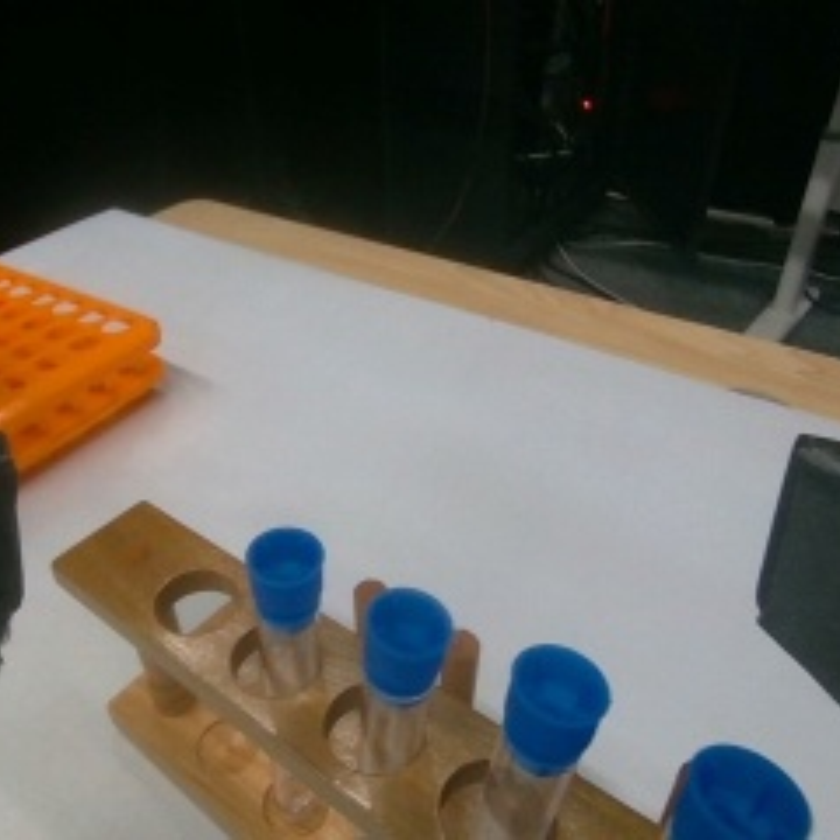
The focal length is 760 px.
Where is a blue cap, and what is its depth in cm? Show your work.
Location: (740, 803)
Endpoints: (684, 792), (799, 792)
Span in the image = 799 - 684 = 115 px
Actual span ≈ 1.6 cm
Depth = focal length · actual span / span in the image = 760 · 1.6 / 115 = 10.6 cm
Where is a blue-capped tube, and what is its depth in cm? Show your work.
Location: (407, 628)
Endpoints: (366, 679), (432, 683)
Span in the image = √((432 - 366)² + (683 - 679)²) = 66 px
Actual span ≈ 1.2 cm
Depth = focal length · actual span / span in the image = 760 · 1.2 / 66 = 13.8 cm
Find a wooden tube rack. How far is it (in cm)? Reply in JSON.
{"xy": [166, 558], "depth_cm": 21.6}
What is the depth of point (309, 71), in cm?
158.0
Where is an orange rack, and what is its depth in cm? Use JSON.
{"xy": [68, 365], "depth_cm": 38.5}
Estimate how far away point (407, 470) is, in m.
0.369
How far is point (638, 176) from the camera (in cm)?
189.2
